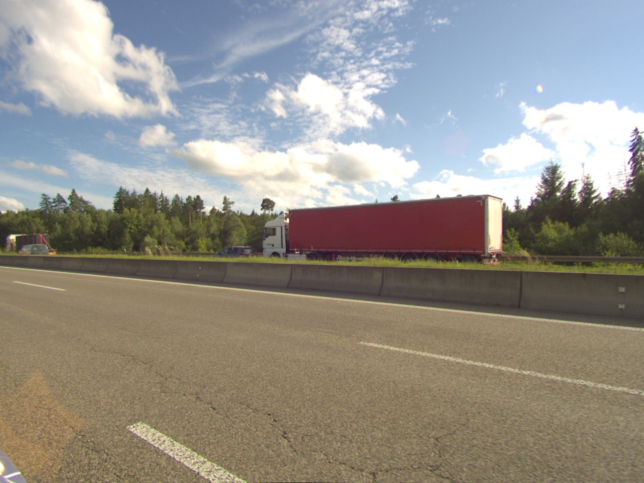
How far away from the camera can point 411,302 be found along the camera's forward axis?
33.0 ft

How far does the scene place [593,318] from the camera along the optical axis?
308 inches

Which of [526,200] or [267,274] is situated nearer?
[267,274]

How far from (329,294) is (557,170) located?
244 ft

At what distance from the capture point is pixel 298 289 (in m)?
13.0

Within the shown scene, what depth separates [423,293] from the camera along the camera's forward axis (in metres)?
10.6

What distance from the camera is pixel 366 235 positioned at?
25.0 metres

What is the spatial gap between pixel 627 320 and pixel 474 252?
538 inches

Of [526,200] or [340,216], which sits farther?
[340,216]

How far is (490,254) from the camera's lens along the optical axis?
2101 cm

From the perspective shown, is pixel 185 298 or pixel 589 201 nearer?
pixel 185 298

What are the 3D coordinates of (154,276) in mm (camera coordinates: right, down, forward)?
(-7894, 1610, 18506)

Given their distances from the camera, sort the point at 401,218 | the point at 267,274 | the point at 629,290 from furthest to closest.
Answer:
the point at 401,218 → the point at 267,274 → the point at 629,290

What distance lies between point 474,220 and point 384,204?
5258mm

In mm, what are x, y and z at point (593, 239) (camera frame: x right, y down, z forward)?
(36207, -242, 56096)

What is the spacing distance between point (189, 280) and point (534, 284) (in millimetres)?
12878

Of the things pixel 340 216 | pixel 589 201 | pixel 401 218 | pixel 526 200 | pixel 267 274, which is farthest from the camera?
pixel 589 201

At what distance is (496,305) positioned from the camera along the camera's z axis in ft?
30.7

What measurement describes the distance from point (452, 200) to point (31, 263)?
101 ft

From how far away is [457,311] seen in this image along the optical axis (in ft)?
28.2

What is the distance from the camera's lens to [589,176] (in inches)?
2617

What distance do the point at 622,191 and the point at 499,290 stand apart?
251ft

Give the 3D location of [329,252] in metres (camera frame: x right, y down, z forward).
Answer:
(0.50, 0.71, 26.95)
